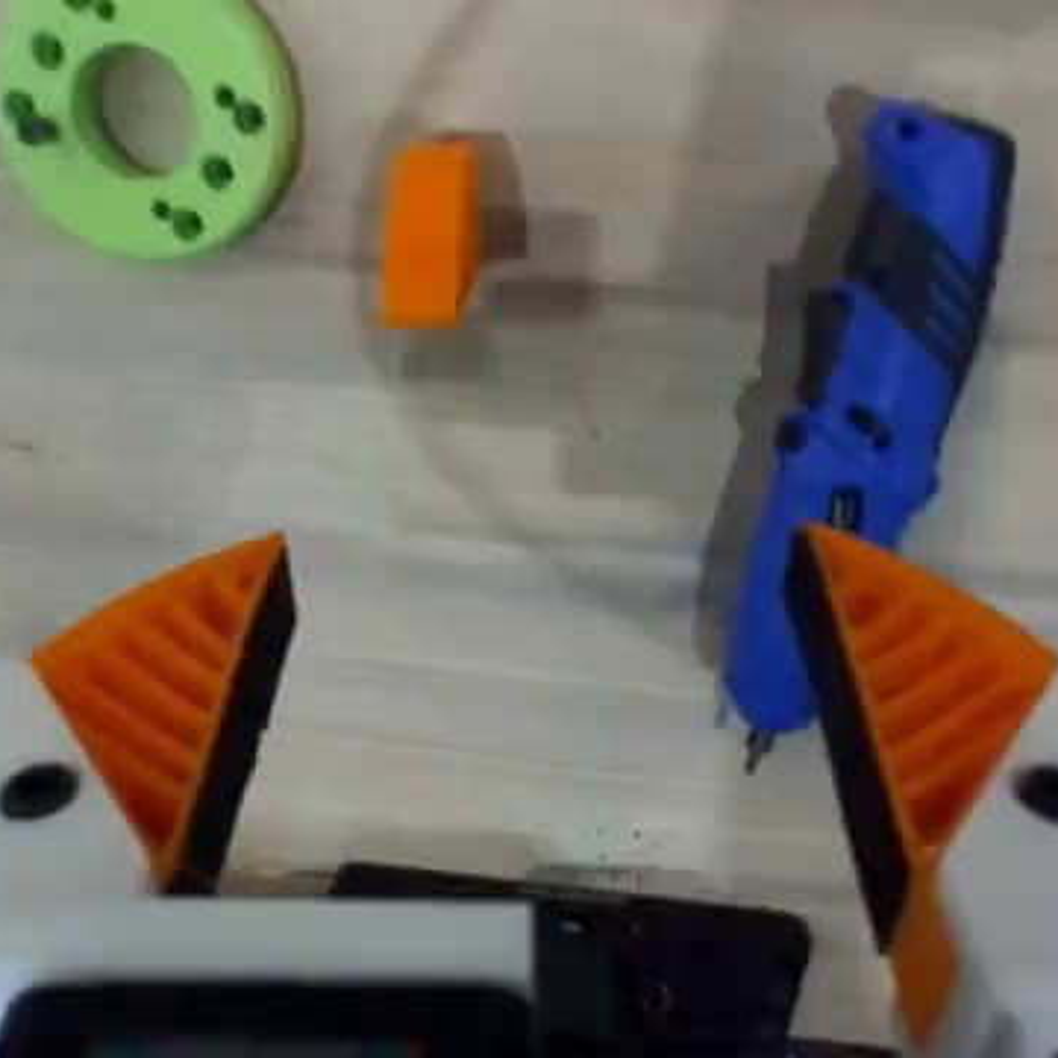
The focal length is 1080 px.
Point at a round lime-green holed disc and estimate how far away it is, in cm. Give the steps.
Pixel: (145, 216)
Edges: (1, 129), (298, 129)
Size in pixels = 298 − 1 = 297 px
Real size ≈ 8.8 cm
Depth = focal length × real size ÷ size in pixels = 1080 × 8.8 ÷ 297 = 32.0 cm
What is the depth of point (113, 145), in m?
0.338
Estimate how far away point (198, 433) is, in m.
0.379
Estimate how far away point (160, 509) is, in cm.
39.1
